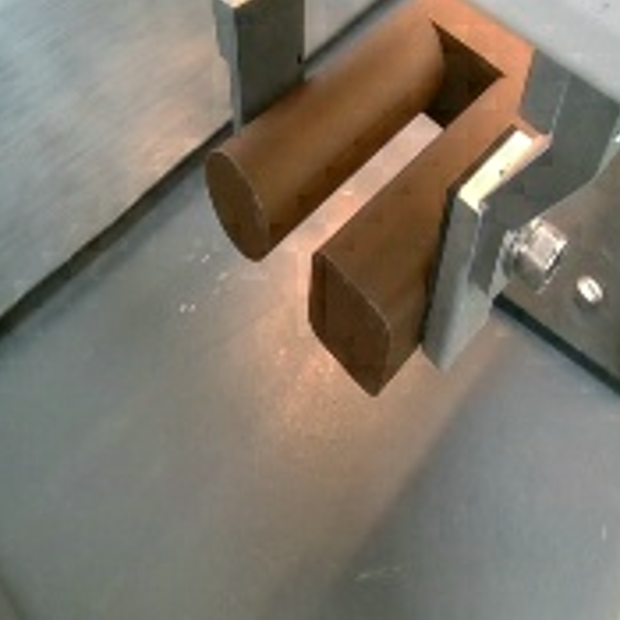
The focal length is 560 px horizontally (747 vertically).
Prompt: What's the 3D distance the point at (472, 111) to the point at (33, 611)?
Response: 189mm

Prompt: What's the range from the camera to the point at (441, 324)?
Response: 126mm

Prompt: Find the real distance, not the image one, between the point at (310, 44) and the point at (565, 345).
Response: 205mm

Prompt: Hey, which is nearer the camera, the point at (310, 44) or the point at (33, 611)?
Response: the point at (33, 611)

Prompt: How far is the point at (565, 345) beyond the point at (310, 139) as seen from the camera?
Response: 92mm

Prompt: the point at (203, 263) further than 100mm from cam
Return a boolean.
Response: true

